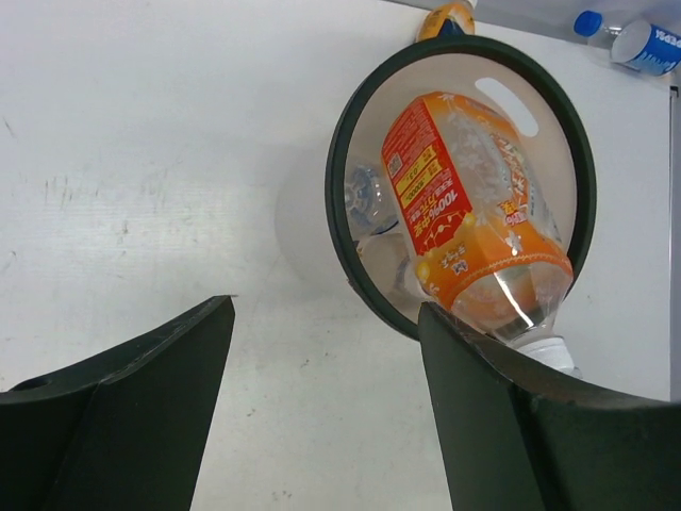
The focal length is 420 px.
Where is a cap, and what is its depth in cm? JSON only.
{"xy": [587, 23], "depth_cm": 57.6}
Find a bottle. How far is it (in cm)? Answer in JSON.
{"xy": [491, 260], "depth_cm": 21.8}
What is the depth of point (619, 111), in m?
0.65
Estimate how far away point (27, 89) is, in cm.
38.5
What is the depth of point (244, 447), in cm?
45.4
